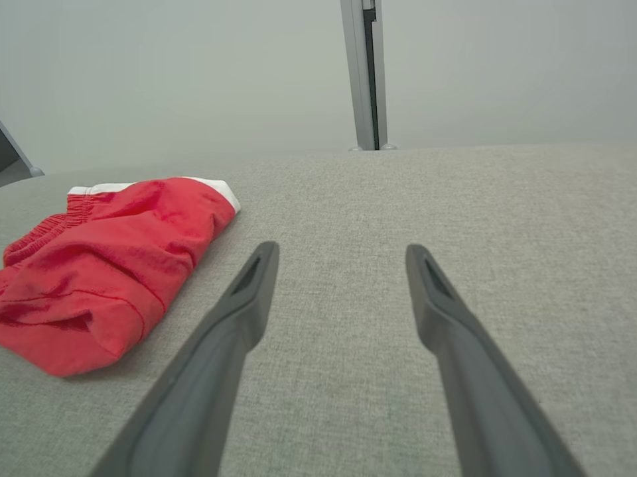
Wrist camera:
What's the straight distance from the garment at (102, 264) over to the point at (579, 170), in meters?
0.381 m.

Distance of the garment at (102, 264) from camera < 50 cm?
Yes.

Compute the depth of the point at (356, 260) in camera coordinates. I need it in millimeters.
224 mm.

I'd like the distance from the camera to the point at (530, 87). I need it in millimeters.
525 mm.

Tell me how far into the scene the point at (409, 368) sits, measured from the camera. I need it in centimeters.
16.0 cm.

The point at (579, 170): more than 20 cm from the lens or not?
Yes.

